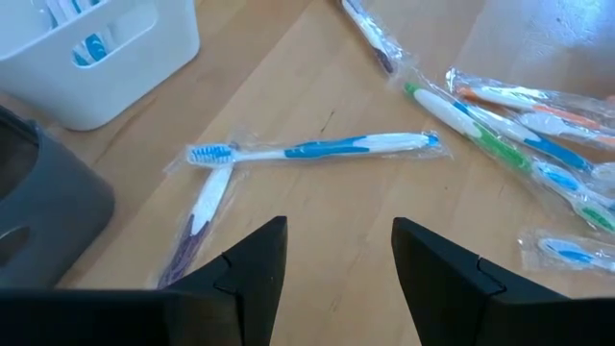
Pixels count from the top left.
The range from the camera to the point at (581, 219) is 0.221 meters.
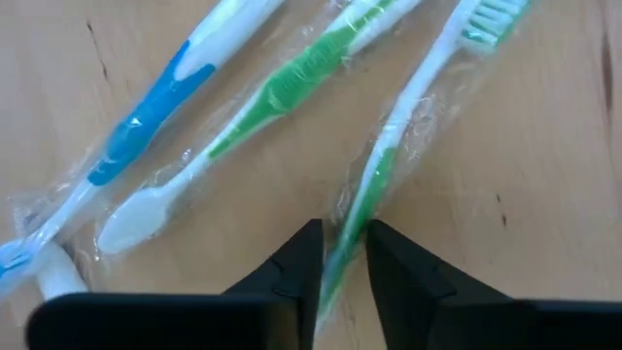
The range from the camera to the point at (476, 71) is 0.099 meters.
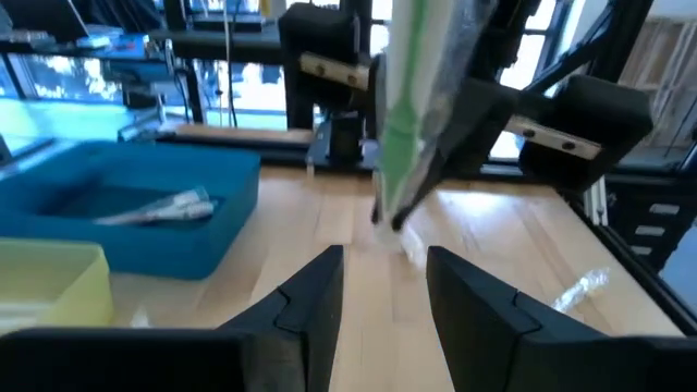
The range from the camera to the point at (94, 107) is 3.240 meters.
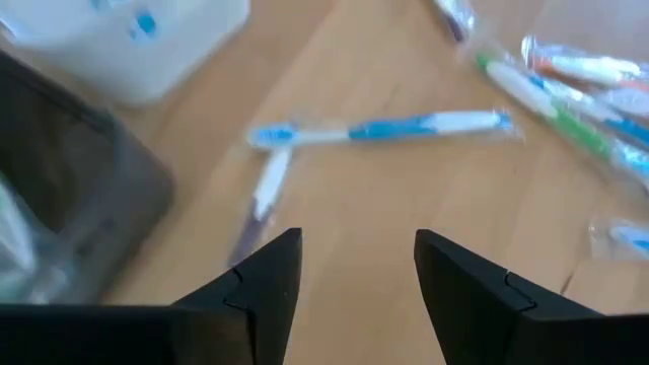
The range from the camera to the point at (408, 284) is 0.209 meters.
